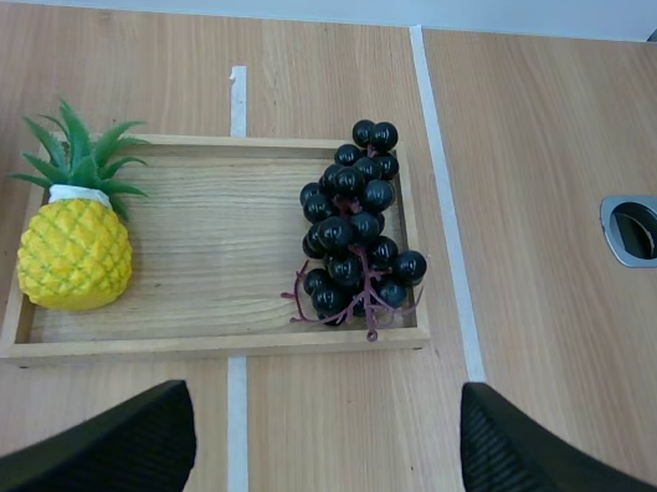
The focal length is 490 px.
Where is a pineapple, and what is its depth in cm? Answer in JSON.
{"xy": [75, 250], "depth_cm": 26.7}
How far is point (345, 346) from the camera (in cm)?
32.6
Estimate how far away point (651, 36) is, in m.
0.514
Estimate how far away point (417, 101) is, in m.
0.431
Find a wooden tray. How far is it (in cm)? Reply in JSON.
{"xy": [219, 227], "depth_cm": 34.7}
